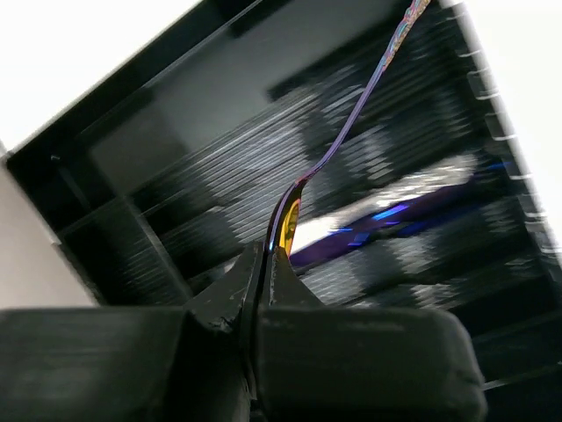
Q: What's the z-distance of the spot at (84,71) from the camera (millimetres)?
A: About 282 millimetres.
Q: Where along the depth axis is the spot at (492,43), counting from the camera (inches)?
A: Roughly 9.1 inches from the viewpoint.
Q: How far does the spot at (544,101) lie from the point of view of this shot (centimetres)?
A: Looks like 23.5 centimetres.
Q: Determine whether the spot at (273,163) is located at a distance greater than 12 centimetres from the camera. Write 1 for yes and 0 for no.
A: 1
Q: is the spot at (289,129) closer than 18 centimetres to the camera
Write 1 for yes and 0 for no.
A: 0
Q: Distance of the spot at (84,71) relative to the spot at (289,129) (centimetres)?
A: ~17.8 centimetres
